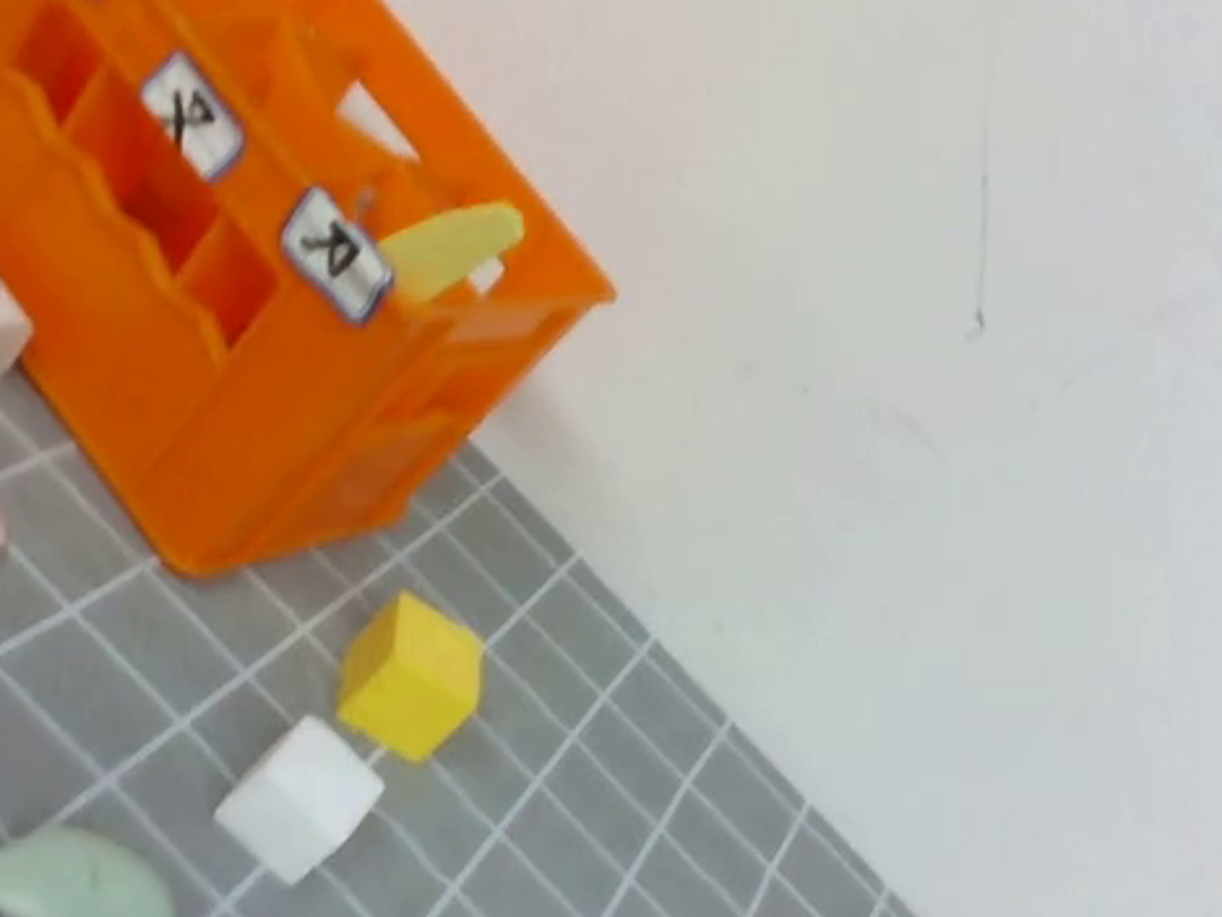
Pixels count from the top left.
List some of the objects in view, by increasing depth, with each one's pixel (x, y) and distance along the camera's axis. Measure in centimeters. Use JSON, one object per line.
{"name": "yellow plastic spoon", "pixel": [428, 259], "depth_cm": 44.1}
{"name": "white cube", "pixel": [311, 790], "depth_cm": 45.5}
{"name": "yellow cube", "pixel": [412, 676], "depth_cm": 51.0}

